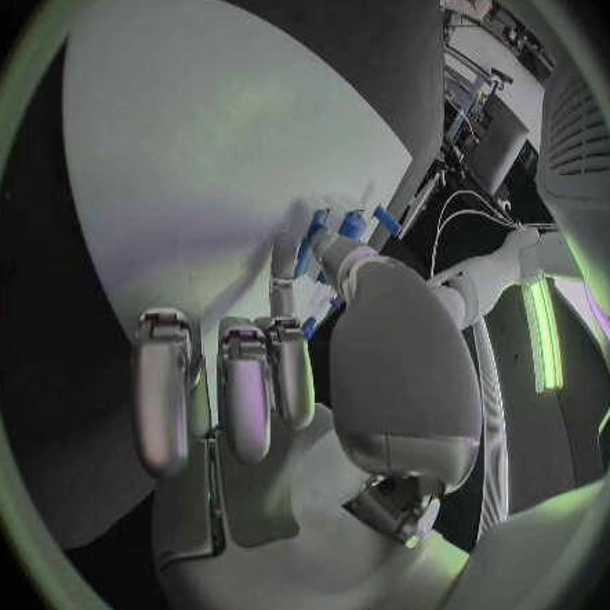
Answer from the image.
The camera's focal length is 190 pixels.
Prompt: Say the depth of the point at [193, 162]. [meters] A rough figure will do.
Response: 0.05 meters

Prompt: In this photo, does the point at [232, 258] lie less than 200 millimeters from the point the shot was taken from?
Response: yep

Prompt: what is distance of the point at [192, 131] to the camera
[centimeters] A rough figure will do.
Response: 5 centimeters

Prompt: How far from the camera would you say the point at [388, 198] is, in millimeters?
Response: 274 millimeters

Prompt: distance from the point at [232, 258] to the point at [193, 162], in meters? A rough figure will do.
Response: 0.05 meters

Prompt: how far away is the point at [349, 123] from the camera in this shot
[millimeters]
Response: 101 millimeters

